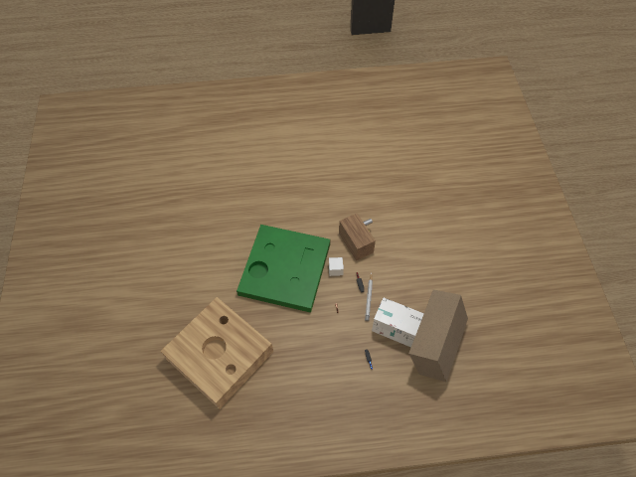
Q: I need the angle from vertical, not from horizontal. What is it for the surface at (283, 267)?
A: 90°
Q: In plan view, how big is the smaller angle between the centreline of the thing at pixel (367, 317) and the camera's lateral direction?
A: 83°
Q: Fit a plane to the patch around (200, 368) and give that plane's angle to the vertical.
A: 90°
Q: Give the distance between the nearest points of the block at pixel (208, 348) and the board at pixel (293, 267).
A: 3 cm
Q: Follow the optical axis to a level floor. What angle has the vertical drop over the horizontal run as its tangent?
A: 59°
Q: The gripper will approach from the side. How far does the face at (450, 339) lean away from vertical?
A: 23°
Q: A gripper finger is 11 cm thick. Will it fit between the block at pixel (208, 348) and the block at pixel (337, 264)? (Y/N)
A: Y
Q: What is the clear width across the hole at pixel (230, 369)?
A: 2 cm
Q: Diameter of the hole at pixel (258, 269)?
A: 4 cm
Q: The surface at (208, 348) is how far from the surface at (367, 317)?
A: 28 cm
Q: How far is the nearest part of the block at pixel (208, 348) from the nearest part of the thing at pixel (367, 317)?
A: 17 cm
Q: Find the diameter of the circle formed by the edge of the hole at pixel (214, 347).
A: 4 cm
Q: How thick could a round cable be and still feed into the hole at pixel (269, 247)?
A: 2 cm
